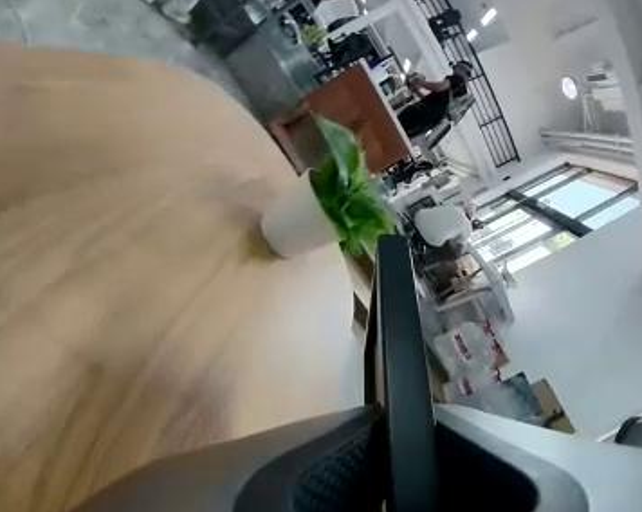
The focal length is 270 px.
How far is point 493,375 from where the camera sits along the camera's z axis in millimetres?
1805

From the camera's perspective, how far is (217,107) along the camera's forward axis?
424 millimetres

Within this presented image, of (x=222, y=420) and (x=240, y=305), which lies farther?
(x=240, y=305)

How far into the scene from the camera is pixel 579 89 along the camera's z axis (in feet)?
12.12

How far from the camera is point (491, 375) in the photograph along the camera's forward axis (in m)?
1.81

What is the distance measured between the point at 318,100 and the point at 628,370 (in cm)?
307.6

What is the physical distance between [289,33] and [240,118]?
132.41 inches

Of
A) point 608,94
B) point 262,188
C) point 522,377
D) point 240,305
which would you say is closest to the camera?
point 240,305

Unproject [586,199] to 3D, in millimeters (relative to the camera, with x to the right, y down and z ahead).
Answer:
(4787, -1205, 3470)

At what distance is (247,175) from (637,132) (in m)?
2.73

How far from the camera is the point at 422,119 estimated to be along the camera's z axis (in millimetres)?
2613

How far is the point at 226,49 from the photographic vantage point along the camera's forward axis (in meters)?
1.63

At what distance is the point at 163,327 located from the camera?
0.658 ft

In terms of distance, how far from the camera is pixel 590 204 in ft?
10.83

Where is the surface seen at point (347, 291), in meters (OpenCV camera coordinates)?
(0.048, 0.067, 0.516)

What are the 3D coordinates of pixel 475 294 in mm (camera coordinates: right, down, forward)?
(1526, 383, 2406)

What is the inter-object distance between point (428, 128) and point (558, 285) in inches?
93.70

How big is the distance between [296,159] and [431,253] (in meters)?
1.75

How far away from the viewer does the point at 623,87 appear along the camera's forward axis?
3.525 ft

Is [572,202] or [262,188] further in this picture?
[572,202]

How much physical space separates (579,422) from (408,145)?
2458 millimetres

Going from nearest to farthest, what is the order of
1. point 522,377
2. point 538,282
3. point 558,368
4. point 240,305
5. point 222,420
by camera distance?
point 222,420
point 240,305
point 522,377
point 558,368
point 538,282

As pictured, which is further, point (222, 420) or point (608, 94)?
point (608, 94)
